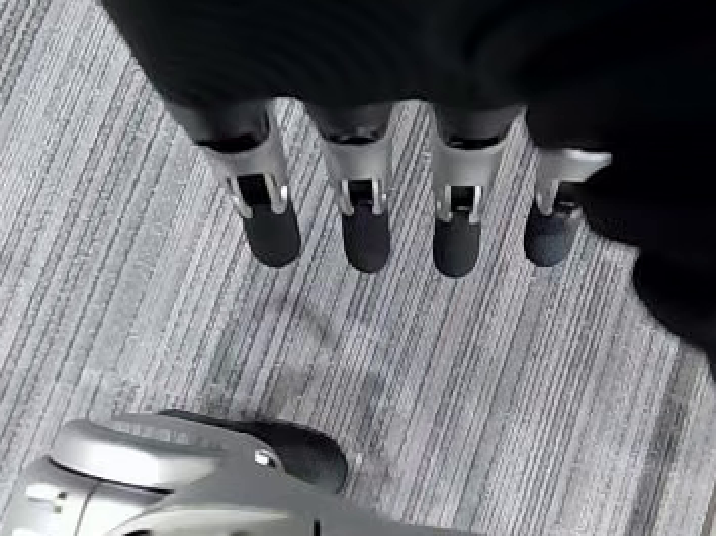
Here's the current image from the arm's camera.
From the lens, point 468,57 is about 74 mm away.
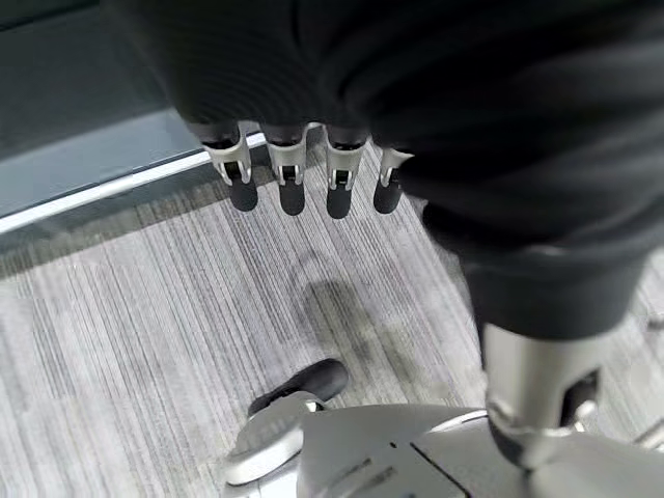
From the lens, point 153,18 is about 63 mm away.
